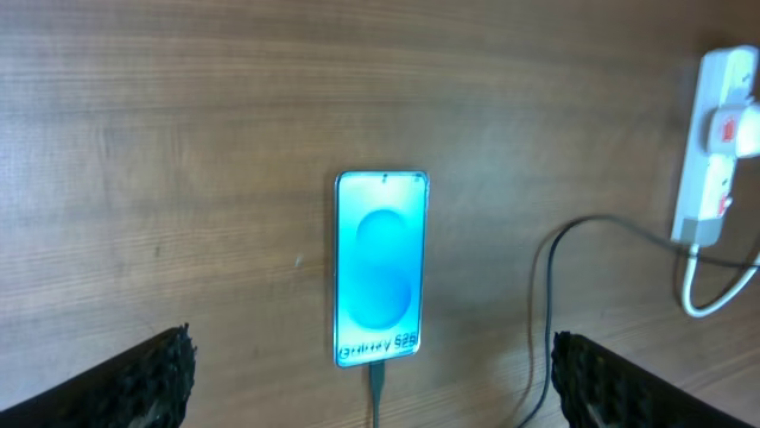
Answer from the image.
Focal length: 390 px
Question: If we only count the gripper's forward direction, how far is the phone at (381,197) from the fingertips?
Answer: Estimated 181 mm.

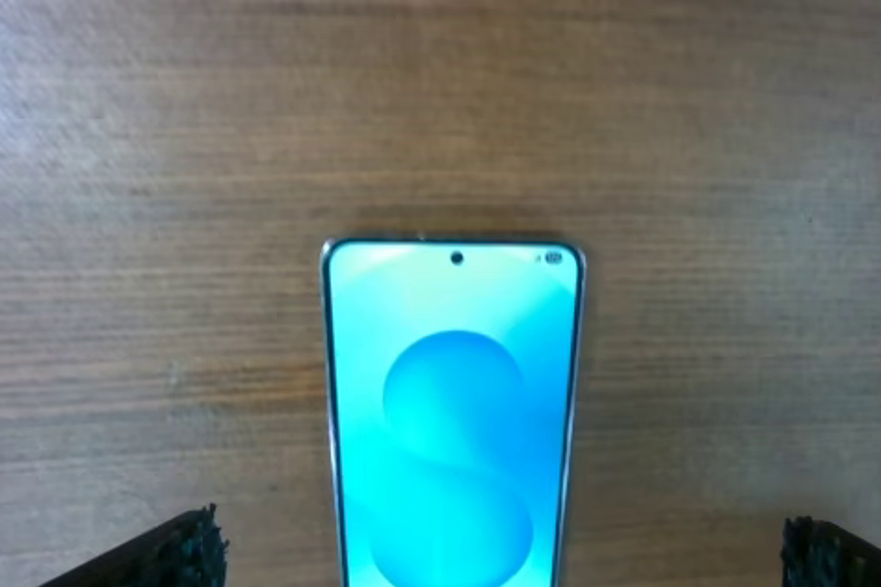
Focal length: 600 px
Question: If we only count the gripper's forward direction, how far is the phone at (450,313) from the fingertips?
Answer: Estimated 82 mm.

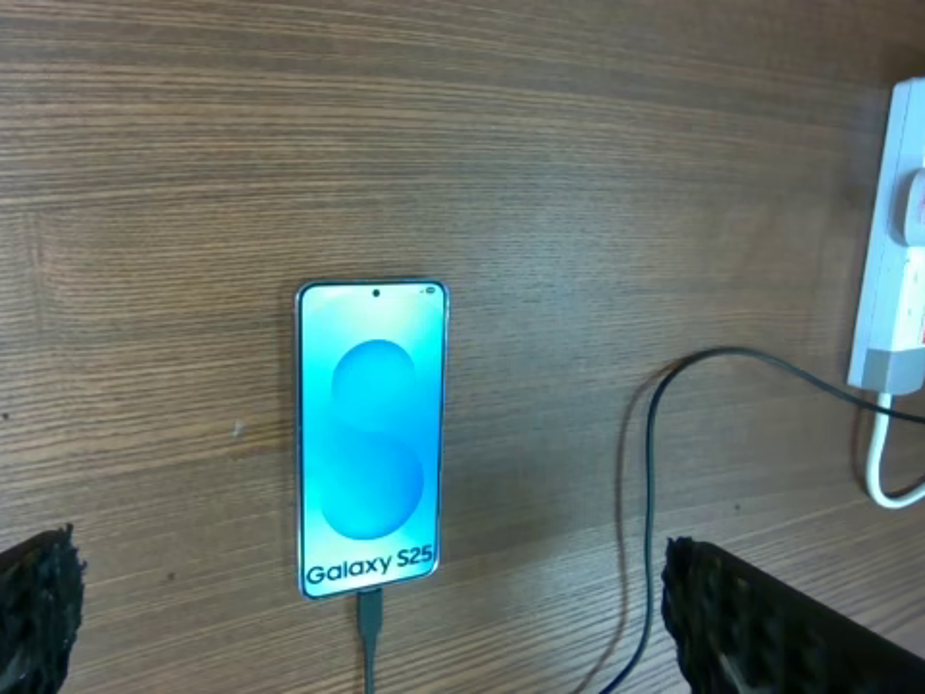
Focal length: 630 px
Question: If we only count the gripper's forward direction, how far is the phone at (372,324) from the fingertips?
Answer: Estimated 180 mm.

